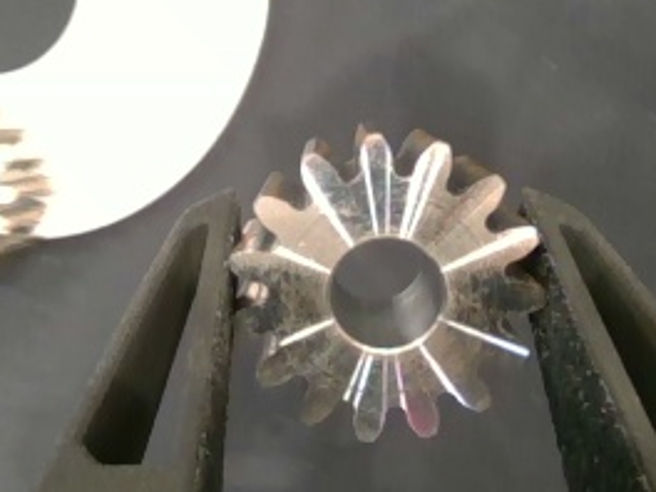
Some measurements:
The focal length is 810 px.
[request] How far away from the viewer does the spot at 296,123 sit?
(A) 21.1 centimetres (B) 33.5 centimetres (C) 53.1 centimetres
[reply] (A) 21.1 centimetres
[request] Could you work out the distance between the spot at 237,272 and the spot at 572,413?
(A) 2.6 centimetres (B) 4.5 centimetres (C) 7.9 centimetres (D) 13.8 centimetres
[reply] (B) 4.5 centimetres
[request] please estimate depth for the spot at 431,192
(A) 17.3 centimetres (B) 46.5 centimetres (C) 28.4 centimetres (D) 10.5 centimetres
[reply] (D) 10.5 centimetres
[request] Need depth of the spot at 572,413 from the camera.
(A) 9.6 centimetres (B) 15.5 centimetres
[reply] (A) 9.6 centimetres
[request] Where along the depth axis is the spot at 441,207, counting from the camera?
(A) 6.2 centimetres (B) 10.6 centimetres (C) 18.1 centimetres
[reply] (B) 10.6 centimetres
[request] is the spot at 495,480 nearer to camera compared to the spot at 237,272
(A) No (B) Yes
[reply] (A) No
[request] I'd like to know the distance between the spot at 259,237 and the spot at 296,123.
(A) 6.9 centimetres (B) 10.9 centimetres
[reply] (B) 10.9 centimetres
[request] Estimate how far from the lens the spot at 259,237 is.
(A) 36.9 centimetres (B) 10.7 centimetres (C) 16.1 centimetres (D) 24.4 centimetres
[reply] (B) 10.7 centimetres
